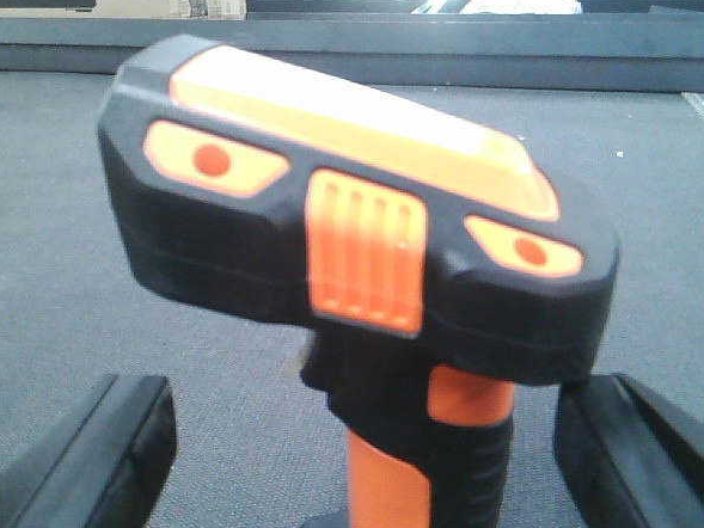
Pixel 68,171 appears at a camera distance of 554 mm.
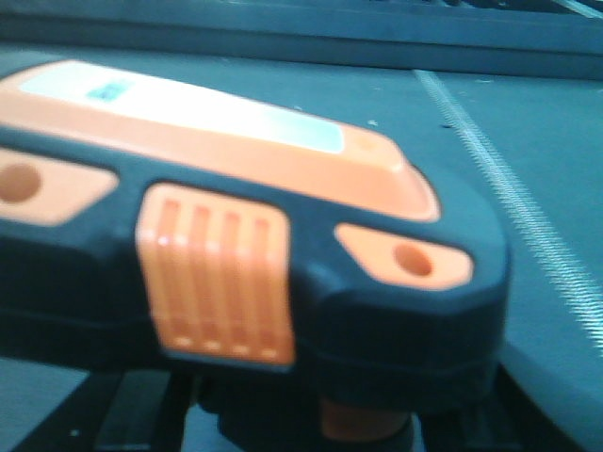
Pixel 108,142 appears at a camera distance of 67 mm.
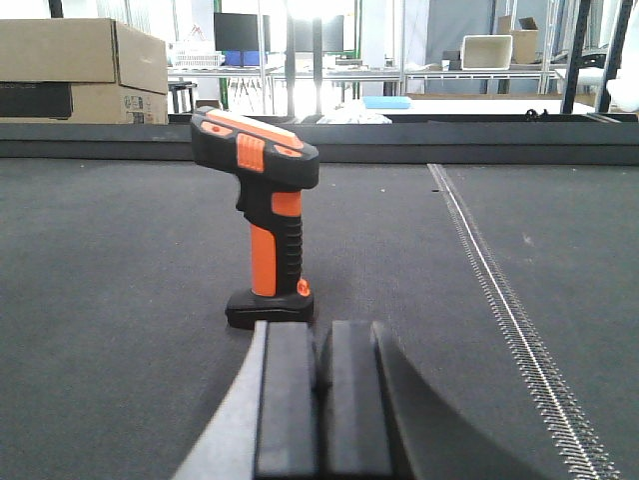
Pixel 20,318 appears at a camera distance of 465 mm.
